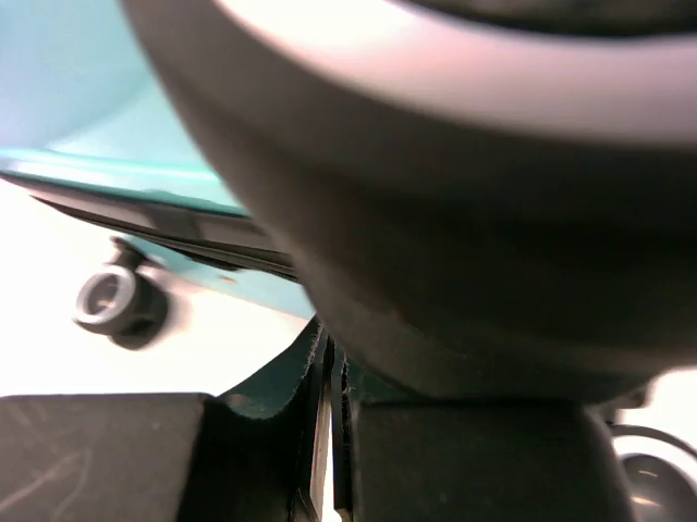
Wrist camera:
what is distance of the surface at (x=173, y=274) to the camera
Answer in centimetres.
The surface at (x=173, y=274) sits about 36.0 cm away.

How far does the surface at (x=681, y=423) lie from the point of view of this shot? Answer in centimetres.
The depth is 19.2 cm.

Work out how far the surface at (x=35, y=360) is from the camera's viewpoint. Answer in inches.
I'd say 14.2 in.

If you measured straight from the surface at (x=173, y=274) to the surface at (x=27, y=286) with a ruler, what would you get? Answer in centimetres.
roughly 18.6 cm

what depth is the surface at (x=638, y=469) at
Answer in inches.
The camera is 7.4 in from the surface at (x=638, y=469).

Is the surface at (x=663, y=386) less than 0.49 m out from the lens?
Yes.

